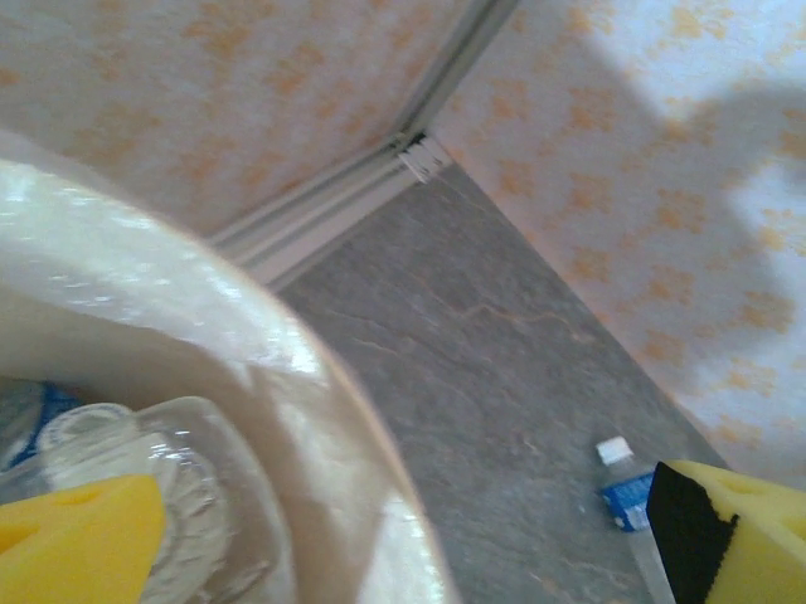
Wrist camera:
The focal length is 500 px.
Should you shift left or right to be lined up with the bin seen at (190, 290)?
left

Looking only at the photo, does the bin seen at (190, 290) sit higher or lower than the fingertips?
higher

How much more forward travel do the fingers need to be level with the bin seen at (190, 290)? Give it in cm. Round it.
6

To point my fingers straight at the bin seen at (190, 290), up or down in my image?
up

